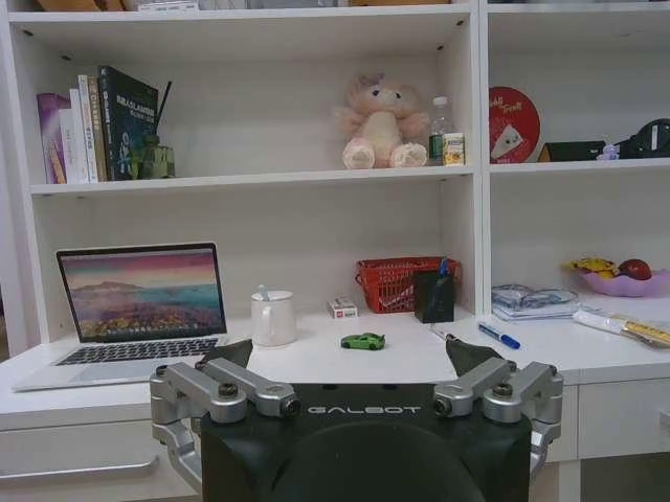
- the spot at (387,250) farther than the white ceramic mug near (273,319) by (centimetres): 37
- the spot at (496,293) farther than the tiny green toy car near (363,341) by (centimetres): 22
- the spot at (515,244) farther than the spot at (649,433) by (centimetres): 56
- the spot at (526,201) farther than the spot at (371,141) by (centimetres): 19
- real distance the white ceramic mug near (273,319) to the tiny green toy car near (363,341) (centimetres): 18
- sensor-to-spot at (546,42) distance (centimetres): 107
